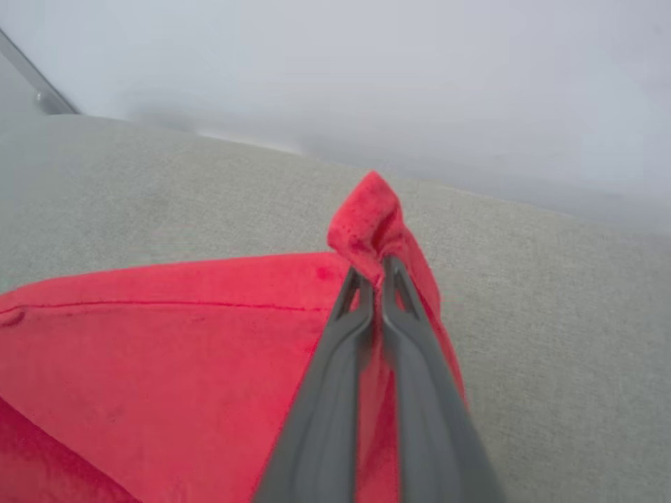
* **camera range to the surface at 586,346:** 10.0 inches.
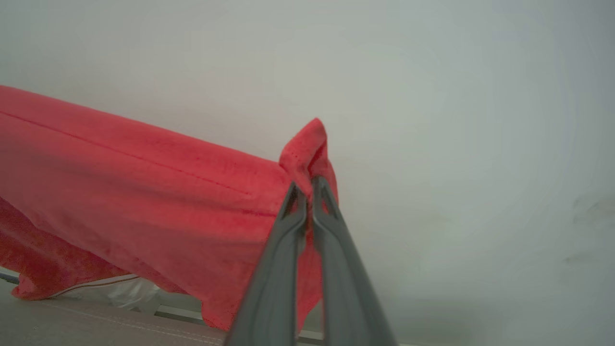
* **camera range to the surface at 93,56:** 9.3 inches.
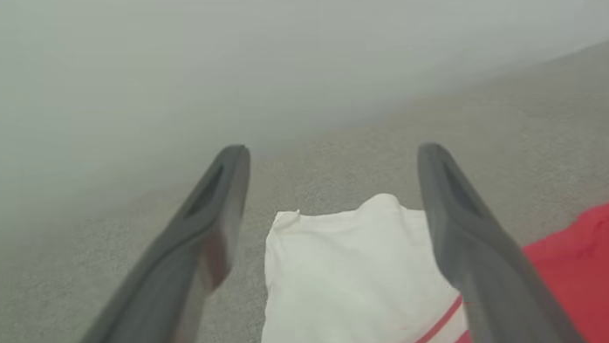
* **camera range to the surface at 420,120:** 15.6 inches.
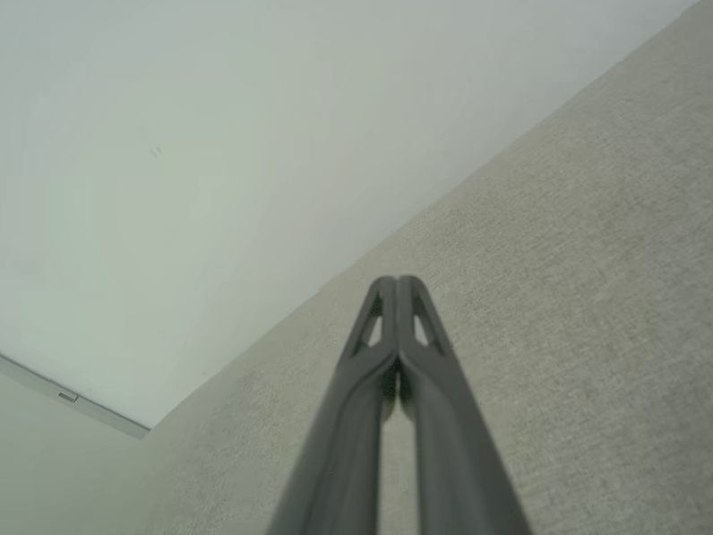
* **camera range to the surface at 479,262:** 11.8 inches.
